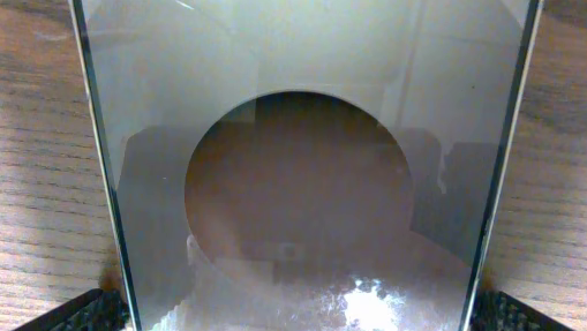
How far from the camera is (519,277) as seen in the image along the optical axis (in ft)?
0.292

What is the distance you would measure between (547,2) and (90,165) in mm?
96

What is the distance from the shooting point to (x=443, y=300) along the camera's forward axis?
0.082 metres

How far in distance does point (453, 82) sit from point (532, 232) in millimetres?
44

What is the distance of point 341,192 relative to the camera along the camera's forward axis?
0.074 meters

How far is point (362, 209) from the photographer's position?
75 mm

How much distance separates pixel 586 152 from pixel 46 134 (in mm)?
114

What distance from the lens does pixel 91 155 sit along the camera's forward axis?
0.262ft

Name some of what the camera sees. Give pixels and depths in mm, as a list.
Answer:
- phone (295, 145): 71 mm

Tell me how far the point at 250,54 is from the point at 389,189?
0.037 metres

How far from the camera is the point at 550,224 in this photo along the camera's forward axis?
84mm

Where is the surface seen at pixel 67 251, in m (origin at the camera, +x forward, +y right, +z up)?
(0.088, -0.054, -0.021)

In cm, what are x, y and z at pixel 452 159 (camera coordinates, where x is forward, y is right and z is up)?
(7.3, 3.1, 0.1)

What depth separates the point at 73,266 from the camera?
0.090 m

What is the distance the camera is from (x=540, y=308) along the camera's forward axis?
0.302 ft
